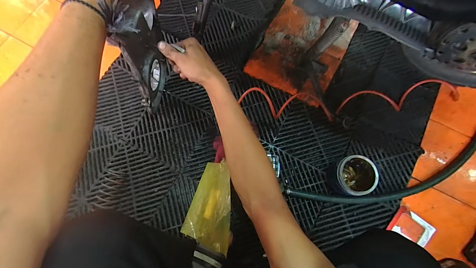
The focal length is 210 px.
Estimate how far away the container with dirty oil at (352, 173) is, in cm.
58.0
